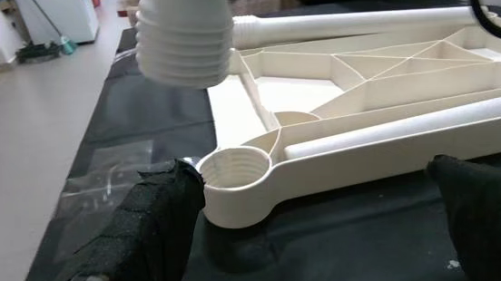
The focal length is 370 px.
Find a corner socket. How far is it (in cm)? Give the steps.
Location: (237, 169)
Opposite edges: (232, 149), (244, 226)
Span in pixels = sqrt((244 - 232)^2 + (226 - 149)^2) = 78 px
Real span: about 5.6 cm
Depth = focal length * real span / span in pixels = 370 * 5.6 / 78 = 26.6 cm
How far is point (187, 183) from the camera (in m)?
0.093
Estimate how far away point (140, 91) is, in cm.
48.3
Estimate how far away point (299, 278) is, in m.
0.213
